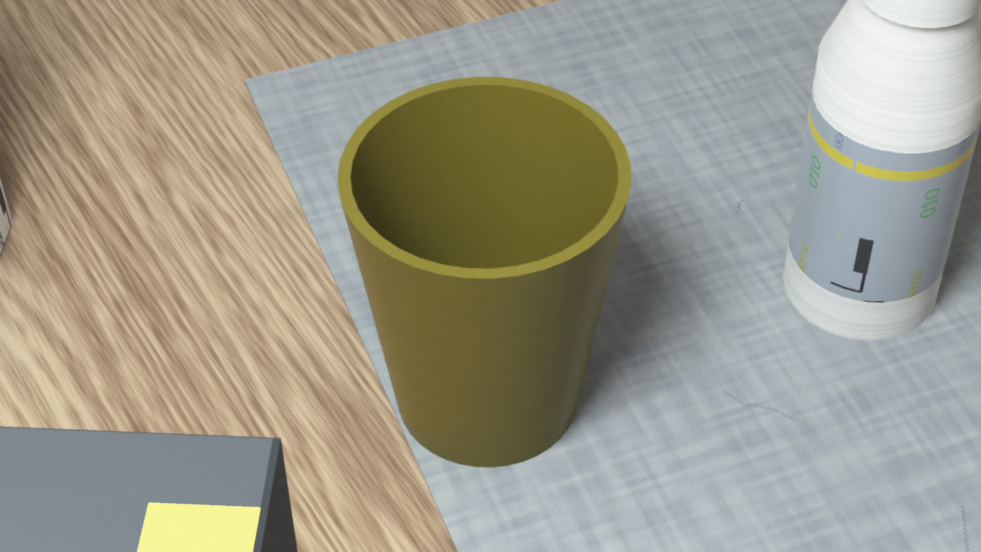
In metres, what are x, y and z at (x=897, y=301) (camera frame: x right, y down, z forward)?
(0.107, 0.007, 0.474)

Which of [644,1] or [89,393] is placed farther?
[644,1]

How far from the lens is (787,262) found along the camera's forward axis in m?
0.493

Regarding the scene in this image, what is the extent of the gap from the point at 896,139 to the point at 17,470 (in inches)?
10.60

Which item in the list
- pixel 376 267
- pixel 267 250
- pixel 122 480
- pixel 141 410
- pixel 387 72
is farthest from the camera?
pixel 387 72

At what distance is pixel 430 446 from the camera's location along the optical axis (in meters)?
0.457

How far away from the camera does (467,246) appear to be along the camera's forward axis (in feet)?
1.528

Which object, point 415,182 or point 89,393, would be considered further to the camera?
point 89,393

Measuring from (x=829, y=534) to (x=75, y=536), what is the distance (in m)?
0.266

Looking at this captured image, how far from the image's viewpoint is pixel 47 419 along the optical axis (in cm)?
46.9

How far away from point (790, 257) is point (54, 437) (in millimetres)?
299

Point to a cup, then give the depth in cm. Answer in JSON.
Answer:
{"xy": [485, 208], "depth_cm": 45.9}

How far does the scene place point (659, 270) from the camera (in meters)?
0.503

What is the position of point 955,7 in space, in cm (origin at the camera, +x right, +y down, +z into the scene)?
(10.6, -6.1, 41.2)

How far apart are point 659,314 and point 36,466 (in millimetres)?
290

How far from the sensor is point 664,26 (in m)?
0.577

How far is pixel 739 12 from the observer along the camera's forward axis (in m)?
0.582

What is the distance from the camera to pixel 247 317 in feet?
1.618
